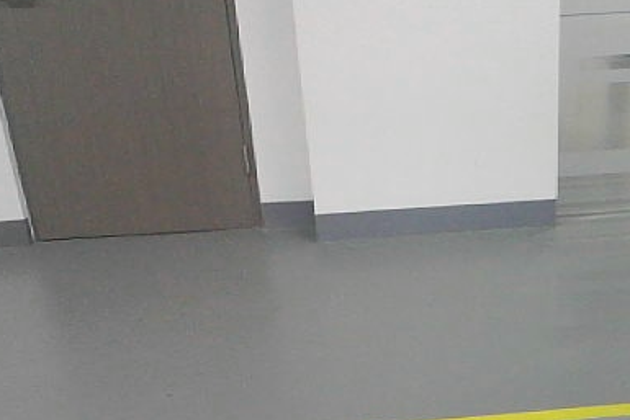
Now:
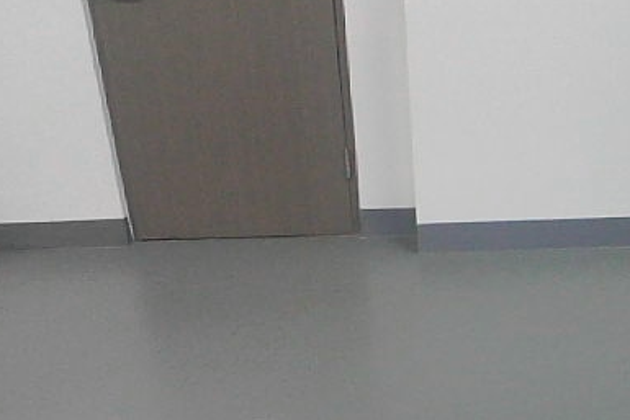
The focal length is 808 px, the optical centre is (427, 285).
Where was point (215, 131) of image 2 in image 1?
[113, 132]
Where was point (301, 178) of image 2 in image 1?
[202, 175]
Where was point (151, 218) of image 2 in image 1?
[52, 218]
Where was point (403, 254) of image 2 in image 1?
[303, 243]
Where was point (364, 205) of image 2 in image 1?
[264, 199]
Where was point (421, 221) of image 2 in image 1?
[319, 212]
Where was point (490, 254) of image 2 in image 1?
[384, 240]
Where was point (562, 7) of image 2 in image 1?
[438, 10]
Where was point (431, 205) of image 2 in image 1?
[327, 197]
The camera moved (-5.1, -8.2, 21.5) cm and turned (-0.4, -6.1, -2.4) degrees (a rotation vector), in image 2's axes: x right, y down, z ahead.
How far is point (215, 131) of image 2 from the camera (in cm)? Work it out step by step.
In image 1: (113, 132)
Lens distortion: small
With the camera's turn undone = (113, 132) rotated by (0.4, 6.1, 2.4) degrees = (215, 121)
Parallax in y = 121 - 131 = -10 px
Pixels from centre = 121 - 285 = -164 px
Depth = (focal length * move down - pixels from centre * move ahead) / parallax = (808 * (-8.2) - (-164) * 21.5) / (-10) = (-6625.6 - (-3526)) / (-10) = -3099.6 / (-10) = 310.0 cm
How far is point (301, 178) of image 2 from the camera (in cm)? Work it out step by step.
In image 1: (202, 175)
Lens distortion: small
With the camera's turn undone = (202, 175) rotated by (0.4, 6.1, 2.4) degrees = (297, 165)
Parallax in y = 165 - 178 = -13 px
Pixels from centre = 165 - 285 = -120 px
Depth = (focal length * move down - pixels from centre * move ahead) / parallax = (808 * (-8.2) - (-120) * 21.5) / (-13) = (-6625.6 - (-2580)) / (-13) = -4045.6 / (-13) = 311.2 cm
